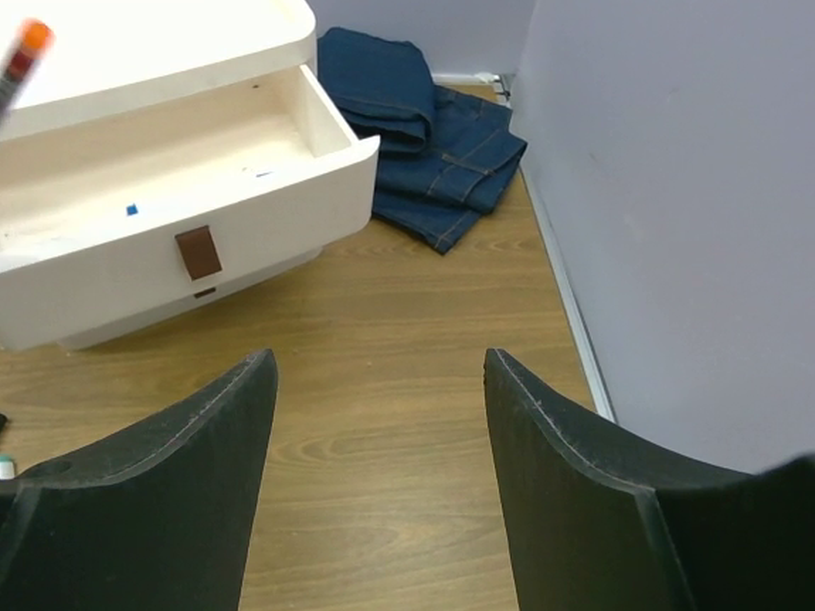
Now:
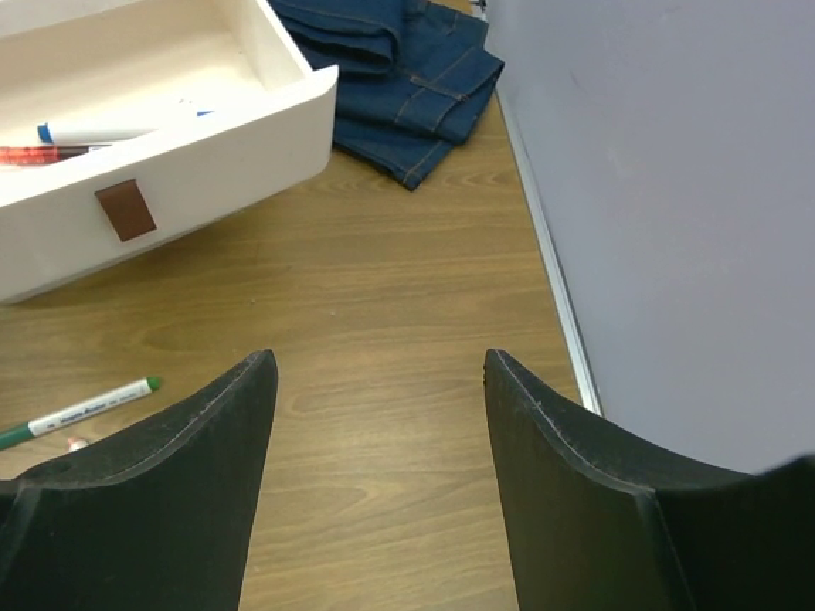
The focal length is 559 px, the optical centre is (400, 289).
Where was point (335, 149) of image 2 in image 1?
[373, 216]
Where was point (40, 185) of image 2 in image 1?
[132, 228]
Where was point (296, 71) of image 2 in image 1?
[344, 141]
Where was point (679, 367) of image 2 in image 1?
[703, 416]
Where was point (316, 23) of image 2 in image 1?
[359, 110]
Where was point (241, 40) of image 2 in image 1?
[297, 120]
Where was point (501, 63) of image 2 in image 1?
[524, 143]
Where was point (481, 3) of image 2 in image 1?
[505, 93]
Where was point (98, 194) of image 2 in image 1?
[177, 238]
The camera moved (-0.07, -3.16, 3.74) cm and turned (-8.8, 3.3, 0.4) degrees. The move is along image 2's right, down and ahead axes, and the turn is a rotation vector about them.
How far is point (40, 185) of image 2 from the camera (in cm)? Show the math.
Same point in image 1: (132, 228)
Lens distortion: small
Without the rotation = (132, 228) rotated by (8.8, -3.3, -0.4) degrees = (82, 138)
Parallax in y = 138 − 185 = -47 px
Pixels from centre = 138 − 289 = -151 px
Depth = (focal length × move down − pixels from centre × move ahead) / parallax = (559 × (-3.16) − (-151) × 3.74) / (-47) = (-1766.44 − (-564.74)) / (-47) = -1201.7 / (-47) = 25.6 cm
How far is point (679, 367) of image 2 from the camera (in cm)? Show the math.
Same point in image 1: (703, 416)
Lens distortion: small
Without the rotation = (703, 416) rotated by (8.8, -3.3, -0.4) degrees = (657, 324)
Parallax in y = 324 − 367 = -43 px
Pixels from centre = 324 − 289 = 35 px
Depth = (focal length × move down − pixels from centre × move ahead) / parallax = (559 × (-3.16) − 35 × 3.74) / (-43) = (-1766.44 − 130.9) / (-43) = -1897.34 / (-43) = 44.1 cm
